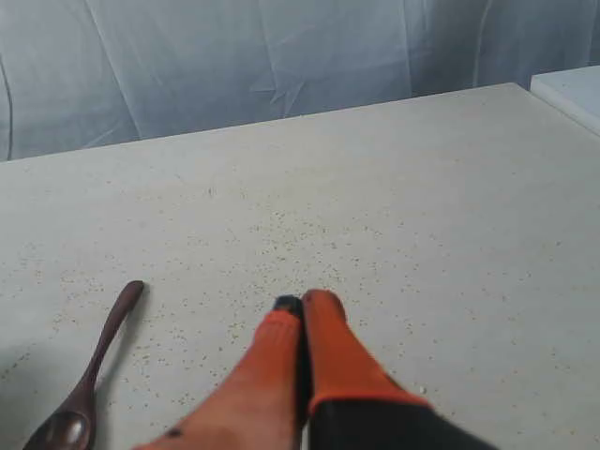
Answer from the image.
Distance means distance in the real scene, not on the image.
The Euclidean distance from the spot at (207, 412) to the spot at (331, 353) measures 1.0 in.
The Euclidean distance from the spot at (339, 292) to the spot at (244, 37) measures 20.3 in.
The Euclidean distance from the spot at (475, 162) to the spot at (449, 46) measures 12.9 in.
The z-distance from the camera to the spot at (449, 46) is 29.9 in.
